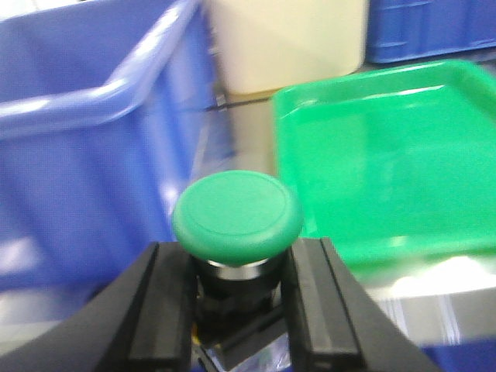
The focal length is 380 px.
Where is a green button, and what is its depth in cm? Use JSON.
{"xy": [236, 217], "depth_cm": 9.8}
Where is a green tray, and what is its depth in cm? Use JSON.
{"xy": [386, 151], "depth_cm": 41.8}
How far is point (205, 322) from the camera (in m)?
0.112
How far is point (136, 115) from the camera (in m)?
0.265
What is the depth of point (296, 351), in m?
0.084
